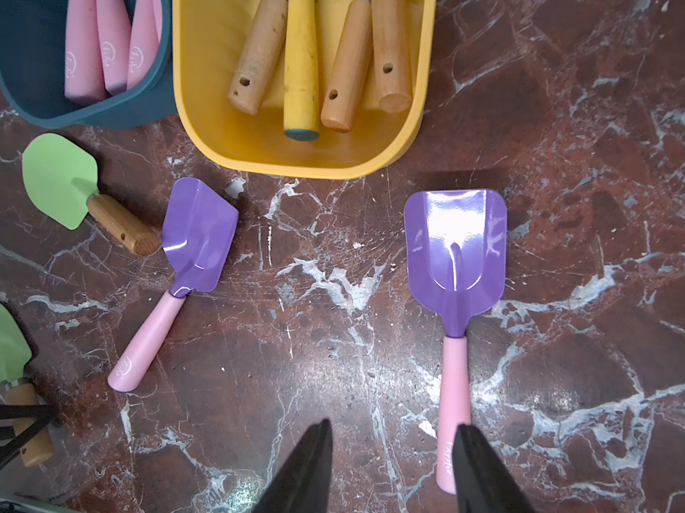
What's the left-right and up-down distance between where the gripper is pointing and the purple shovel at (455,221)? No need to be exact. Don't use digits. forty-three millimetres to the right and one millimetre up
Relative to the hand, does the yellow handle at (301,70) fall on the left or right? left
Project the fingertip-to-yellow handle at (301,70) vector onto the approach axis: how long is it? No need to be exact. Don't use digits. one hundred ninety-four millimetres
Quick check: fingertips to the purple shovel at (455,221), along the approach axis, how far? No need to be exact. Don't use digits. one hundred fifty-one millimetres
